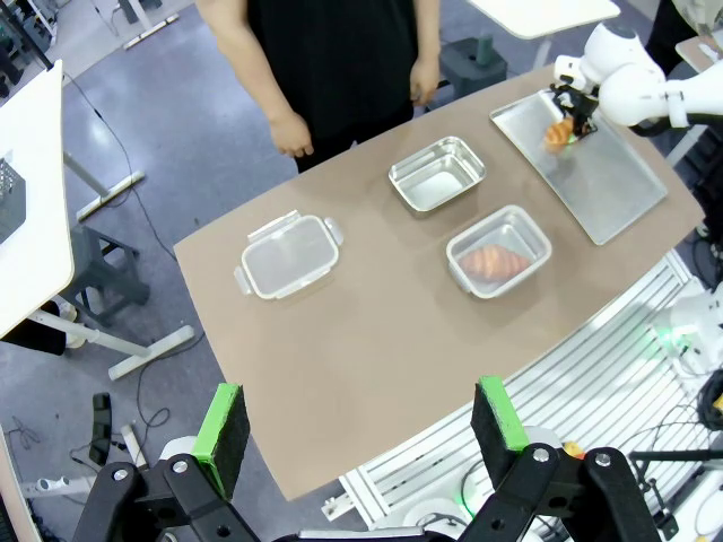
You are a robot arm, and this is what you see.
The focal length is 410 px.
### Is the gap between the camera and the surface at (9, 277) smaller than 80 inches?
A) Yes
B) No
A

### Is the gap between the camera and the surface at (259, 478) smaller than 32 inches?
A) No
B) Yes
A

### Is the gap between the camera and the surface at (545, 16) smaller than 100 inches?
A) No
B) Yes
B

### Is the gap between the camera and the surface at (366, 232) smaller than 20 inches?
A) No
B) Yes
A

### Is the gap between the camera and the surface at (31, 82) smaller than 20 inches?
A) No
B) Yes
A

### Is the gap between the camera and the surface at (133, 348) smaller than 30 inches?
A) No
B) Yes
A

